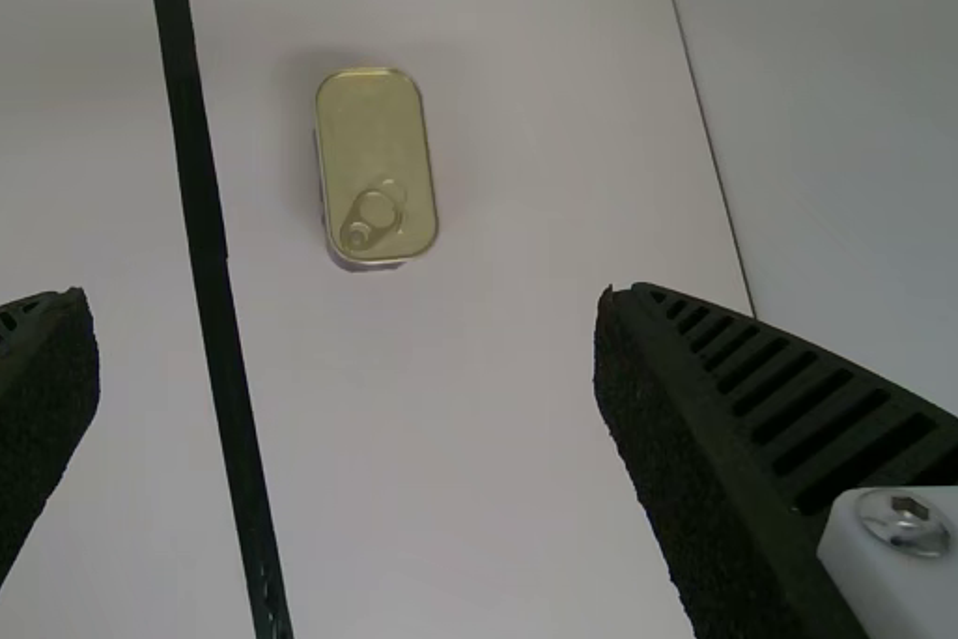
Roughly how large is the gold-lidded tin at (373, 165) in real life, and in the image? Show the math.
Actual span ≈ 10.2 cm
Opposite edges: (361, 68), (387, 266)
Apparent span = √((387 - 361)² + (266 - 68)²) = 200 px
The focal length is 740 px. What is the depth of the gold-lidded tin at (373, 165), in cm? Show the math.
Depth = focal length · actual span / apparent span = 740 · 10.2 / 200 = 37.7 cm
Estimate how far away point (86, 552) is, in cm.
35.5
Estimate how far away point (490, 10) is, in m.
0.448
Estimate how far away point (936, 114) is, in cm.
31.7
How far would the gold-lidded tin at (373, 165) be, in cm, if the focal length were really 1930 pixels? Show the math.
Depth = focal length · actual span / apparent span = 1930 · 10.2 / 200 = 98.4 cm
